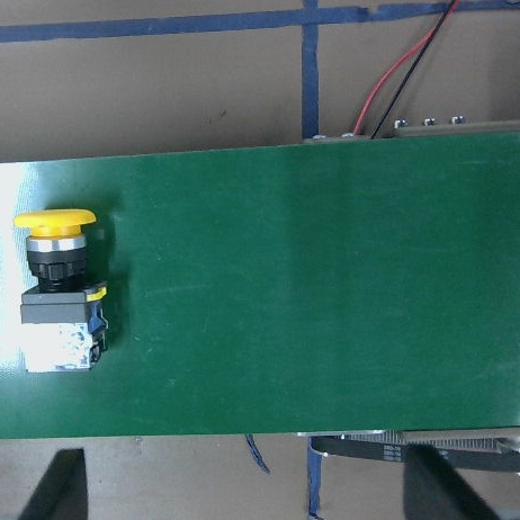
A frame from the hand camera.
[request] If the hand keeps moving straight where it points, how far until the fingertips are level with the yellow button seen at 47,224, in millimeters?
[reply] 103 millimeters.
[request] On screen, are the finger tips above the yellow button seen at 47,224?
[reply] No.
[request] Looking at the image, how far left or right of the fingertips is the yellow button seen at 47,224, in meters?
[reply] Left by 0.088 meters.
